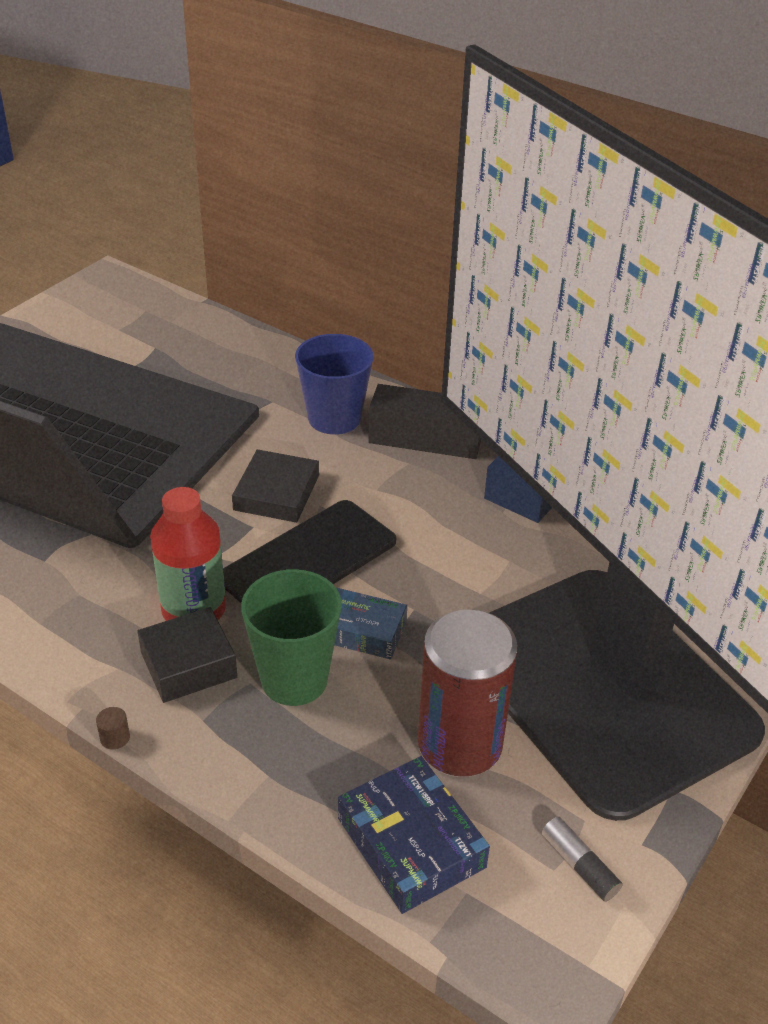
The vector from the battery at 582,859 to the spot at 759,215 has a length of 45 centimetres.
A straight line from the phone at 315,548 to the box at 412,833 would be 32 centimetres long.
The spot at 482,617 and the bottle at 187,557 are 25 centimetres apart.
